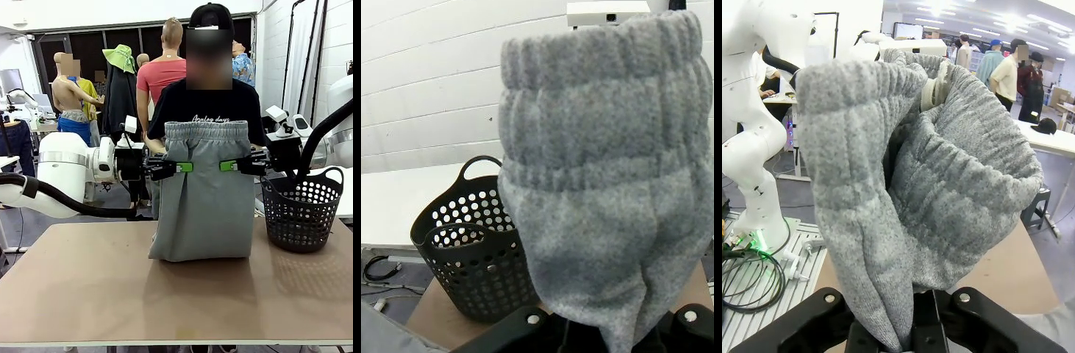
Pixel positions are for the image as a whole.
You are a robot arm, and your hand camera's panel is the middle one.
> Measure the width of the gathered waistband at <610, 104> from the image.
3.4 centimeters
